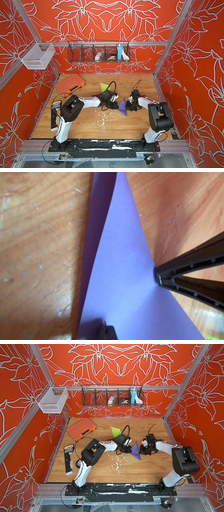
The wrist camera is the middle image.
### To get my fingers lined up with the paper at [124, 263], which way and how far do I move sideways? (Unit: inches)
0.6 in right

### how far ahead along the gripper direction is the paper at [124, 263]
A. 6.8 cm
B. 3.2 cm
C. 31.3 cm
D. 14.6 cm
B. 3.2 cm

